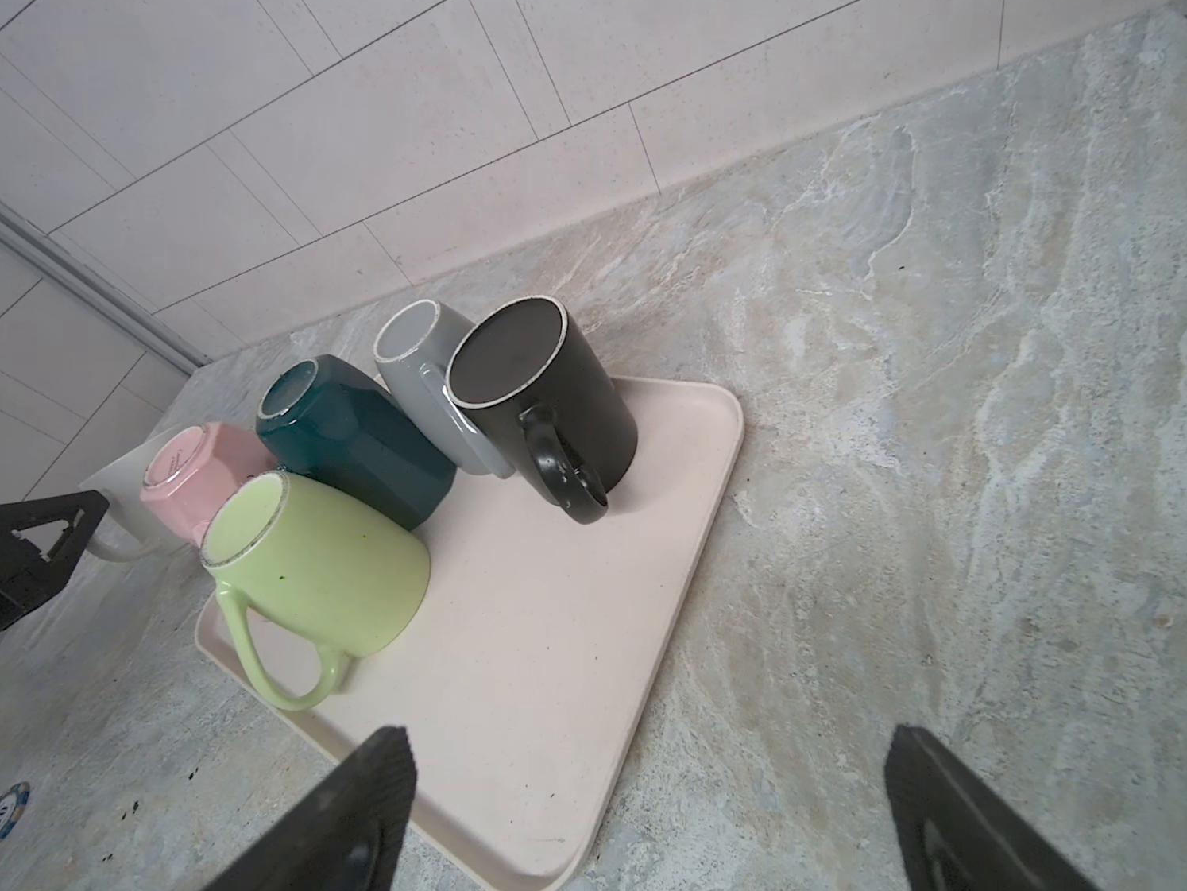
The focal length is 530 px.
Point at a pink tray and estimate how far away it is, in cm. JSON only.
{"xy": [516, 672], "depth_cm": 29.8}
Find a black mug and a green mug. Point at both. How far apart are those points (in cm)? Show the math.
Black mug: at (527, 381), depth ≈ 27.5 cm
Green mug: at (304, 556), depth ≈ 29.3 cm
Offset across the image ≈ 15.3 cm
Depth offset = 29.3 − 27.5 = 1.8 cm
Total distance = √(offset across the image² + depth offset²) = √(15.3² + 1.8²) = 15.4 cm
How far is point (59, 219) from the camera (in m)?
0.638
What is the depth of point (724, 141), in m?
0.522
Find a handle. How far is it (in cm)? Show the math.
Position in the image: (574, 486)
Edge pixels: (523, 410), (598, 518)
Apparent size = √((598 − 523)² + (518 − 410)²) = 131 px
Physical size ≈ 6.6 cm
Distance = focal length × physical size ÷ apparent size = 530 × 6.6 ÷ 131 = 26.7 cm
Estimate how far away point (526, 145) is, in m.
0.540
